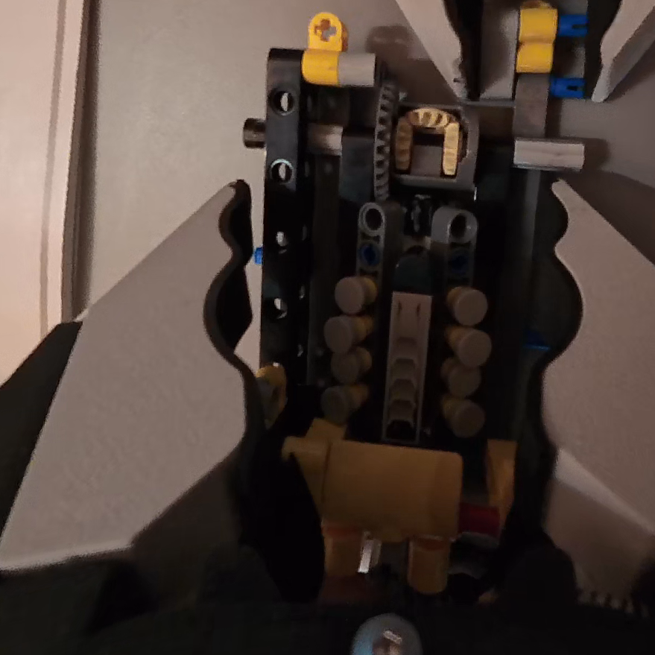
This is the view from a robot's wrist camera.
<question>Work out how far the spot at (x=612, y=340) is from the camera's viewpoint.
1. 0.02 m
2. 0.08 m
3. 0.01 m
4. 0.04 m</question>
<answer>2</answer>
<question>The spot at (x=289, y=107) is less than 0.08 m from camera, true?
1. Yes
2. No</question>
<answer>2</answer>
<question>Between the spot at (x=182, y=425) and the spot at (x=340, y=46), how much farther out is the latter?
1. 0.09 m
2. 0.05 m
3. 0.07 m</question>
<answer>2</answer>
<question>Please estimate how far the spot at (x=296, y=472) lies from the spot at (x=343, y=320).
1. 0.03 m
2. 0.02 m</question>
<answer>1</answer>
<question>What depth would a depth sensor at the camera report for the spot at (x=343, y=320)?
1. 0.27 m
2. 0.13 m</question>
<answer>2</answer>
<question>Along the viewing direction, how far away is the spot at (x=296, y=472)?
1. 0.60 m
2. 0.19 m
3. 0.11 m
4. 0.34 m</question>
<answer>3</answer>
